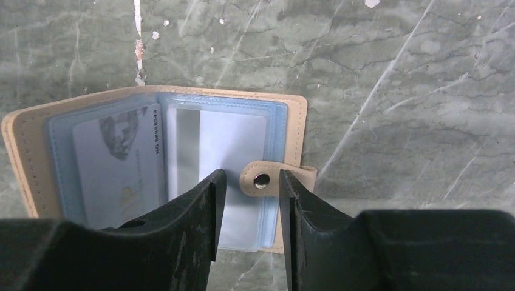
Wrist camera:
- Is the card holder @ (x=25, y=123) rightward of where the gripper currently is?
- nope
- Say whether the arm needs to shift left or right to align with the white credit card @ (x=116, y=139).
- left
